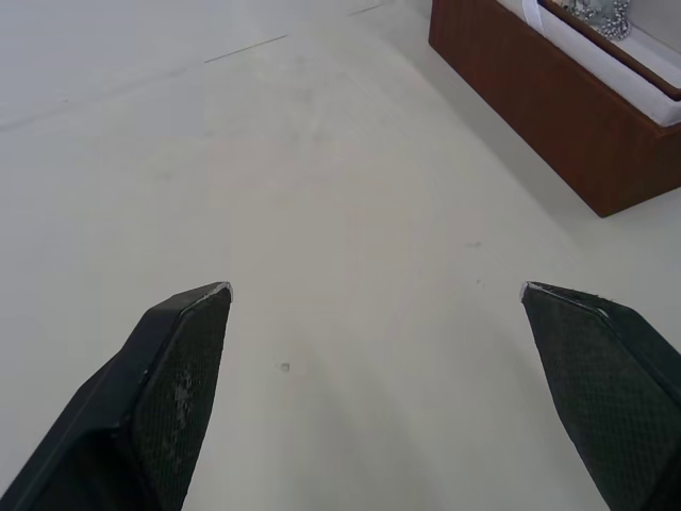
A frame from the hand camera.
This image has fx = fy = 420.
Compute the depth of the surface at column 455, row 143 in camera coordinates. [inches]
9.0

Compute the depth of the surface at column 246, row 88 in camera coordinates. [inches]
10.6

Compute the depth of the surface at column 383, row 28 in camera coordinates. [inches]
11.7

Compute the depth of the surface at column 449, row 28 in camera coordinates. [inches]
10.0

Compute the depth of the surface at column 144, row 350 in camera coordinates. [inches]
2.6

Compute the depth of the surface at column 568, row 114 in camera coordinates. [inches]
7.6

